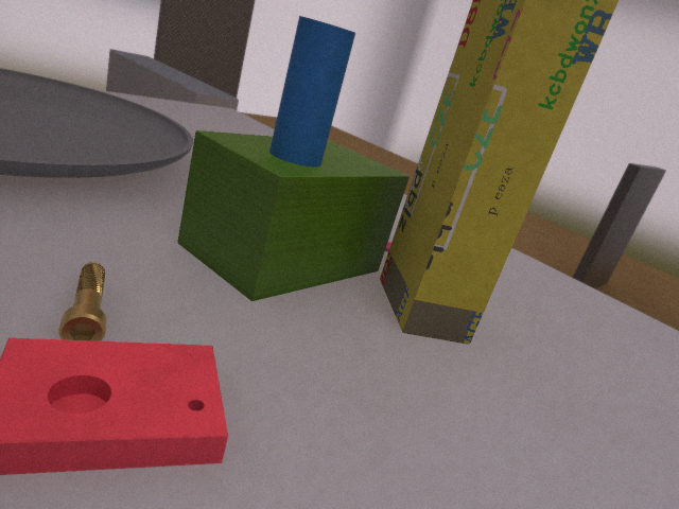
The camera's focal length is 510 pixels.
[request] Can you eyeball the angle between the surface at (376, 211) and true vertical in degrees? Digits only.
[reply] 0
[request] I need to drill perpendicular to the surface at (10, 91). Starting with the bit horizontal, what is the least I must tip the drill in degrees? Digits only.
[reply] 71
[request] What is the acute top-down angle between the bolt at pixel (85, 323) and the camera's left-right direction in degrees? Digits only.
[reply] 71
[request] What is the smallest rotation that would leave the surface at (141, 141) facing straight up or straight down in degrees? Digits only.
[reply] 14
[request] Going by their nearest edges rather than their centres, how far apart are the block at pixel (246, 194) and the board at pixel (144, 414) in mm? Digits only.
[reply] 61
